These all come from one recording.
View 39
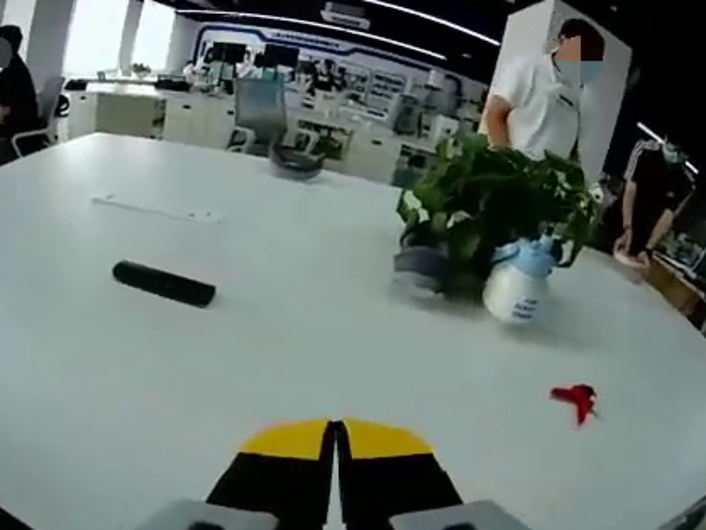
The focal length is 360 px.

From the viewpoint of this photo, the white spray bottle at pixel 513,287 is 0.53m away.
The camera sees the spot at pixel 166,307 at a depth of 0.39m.
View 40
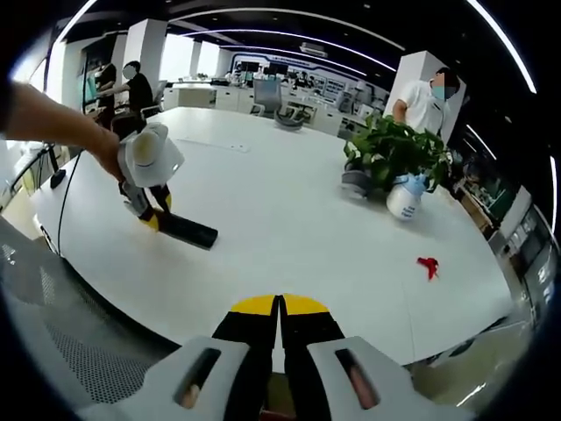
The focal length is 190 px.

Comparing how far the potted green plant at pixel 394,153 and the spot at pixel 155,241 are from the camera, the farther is the potted green plant at pixel 394,153.
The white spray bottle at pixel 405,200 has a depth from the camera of 0.45m.
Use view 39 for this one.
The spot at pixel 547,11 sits 2.01m from the camera.
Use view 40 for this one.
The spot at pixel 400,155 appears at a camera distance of 0.45m.
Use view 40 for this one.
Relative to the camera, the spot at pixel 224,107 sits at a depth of 2.57m.
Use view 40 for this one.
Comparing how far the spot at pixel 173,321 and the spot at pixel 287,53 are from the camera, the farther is the spot at pixel 287,53.
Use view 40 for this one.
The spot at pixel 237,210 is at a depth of 0.38m.
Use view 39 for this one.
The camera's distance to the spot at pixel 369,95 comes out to 5.67m.
